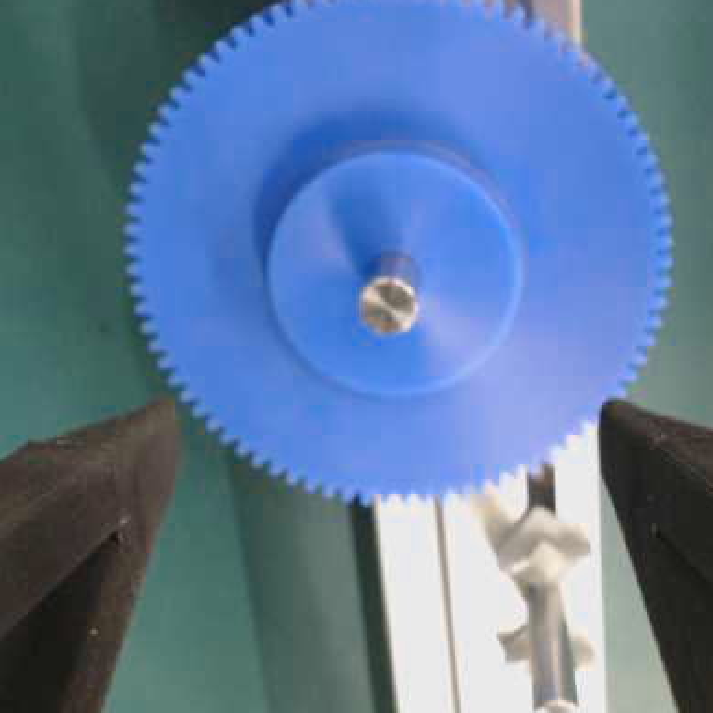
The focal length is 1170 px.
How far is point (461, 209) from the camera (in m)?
0.239
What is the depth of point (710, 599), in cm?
13.7
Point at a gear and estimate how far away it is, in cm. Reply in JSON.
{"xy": [400, 209], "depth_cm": 23.8}
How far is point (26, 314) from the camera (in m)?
0.322
